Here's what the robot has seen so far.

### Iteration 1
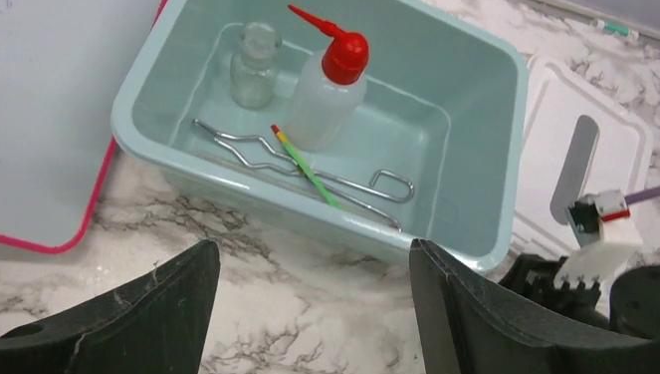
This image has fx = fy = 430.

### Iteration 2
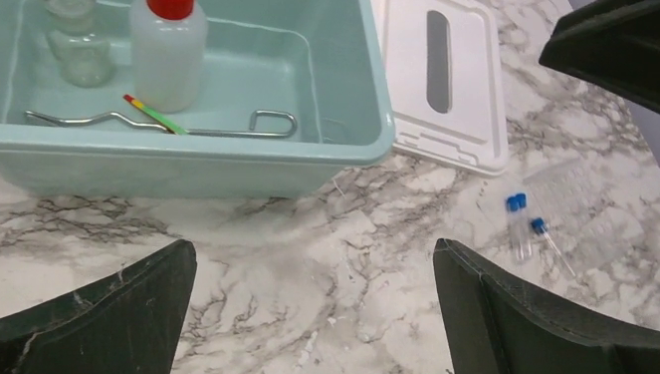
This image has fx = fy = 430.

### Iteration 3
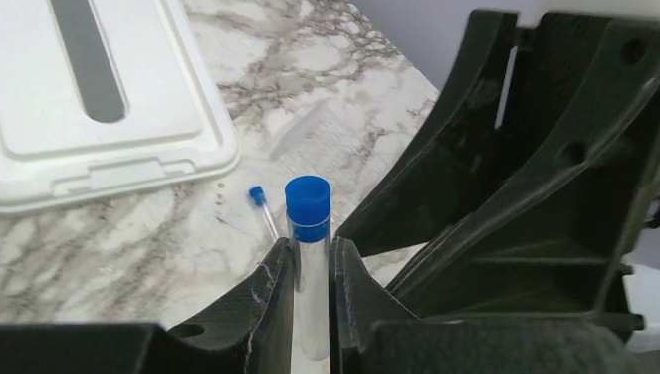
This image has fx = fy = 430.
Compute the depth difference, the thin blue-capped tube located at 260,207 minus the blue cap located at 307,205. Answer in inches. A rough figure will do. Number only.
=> 12
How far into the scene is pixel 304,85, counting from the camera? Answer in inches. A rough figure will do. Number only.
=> 20
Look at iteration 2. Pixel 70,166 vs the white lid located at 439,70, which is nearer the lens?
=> pixel 70,166
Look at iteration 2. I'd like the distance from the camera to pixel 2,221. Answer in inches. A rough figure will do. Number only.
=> 13
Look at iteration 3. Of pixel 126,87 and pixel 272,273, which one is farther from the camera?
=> pixel 126,87
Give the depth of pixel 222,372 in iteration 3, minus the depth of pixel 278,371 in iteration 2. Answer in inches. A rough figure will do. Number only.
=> -13
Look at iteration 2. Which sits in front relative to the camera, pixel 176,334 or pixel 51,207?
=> pixel 176,334
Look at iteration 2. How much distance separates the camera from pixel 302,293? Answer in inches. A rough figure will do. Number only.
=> 16
